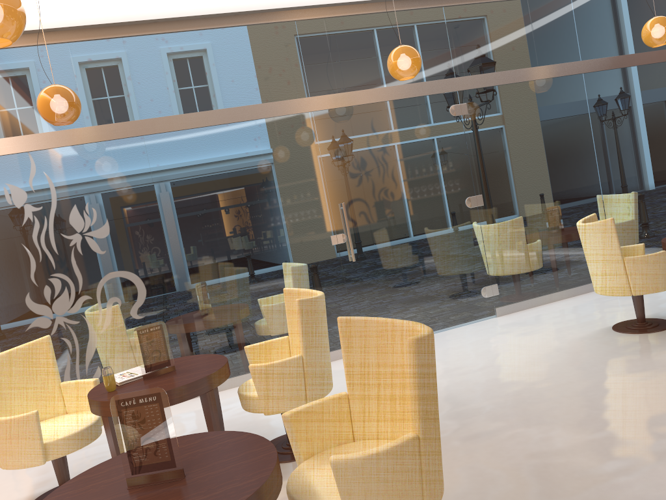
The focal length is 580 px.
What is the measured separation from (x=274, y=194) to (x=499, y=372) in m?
2.66

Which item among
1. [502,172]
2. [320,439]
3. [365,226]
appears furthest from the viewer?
[502,172]

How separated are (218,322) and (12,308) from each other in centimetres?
178

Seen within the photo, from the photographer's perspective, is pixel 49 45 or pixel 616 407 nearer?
pixel 616 407

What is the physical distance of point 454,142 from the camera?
20.3 ft

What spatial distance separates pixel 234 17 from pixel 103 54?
1.26 meters

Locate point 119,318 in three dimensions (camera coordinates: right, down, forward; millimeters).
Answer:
(-1947, 627, 5273)

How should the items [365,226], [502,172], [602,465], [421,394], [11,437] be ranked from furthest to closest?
[502,172]
[365,226]
[11,437]
[602,465]
[421,394]

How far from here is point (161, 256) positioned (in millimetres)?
5366

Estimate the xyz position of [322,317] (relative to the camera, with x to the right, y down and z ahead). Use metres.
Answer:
(-0.06, 0.43, 3.67)

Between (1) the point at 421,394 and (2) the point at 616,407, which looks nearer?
(1) the point at 421,394

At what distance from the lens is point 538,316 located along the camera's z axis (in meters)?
6.05

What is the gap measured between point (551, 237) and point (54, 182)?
5.18 meters

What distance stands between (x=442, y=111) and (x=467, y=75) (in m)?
0.50

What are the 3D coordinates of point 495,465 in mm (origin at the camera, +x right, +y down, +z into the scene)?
(870, 1156, 3092)

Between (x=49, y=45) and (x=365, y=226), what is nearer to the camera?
(x=49, y=45)

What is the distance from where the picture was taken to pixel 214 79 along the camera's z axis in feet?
18.0

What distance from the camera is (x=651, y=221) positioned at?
6.95 m

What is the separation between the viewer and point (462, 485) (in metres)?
2.96

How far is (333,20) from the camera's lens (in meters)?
5.80

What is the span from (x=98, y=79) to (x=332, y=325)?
3.18 m

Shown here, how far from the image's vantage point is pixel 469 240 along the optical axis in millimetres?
6265

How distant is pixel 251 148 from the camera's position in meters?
5.59
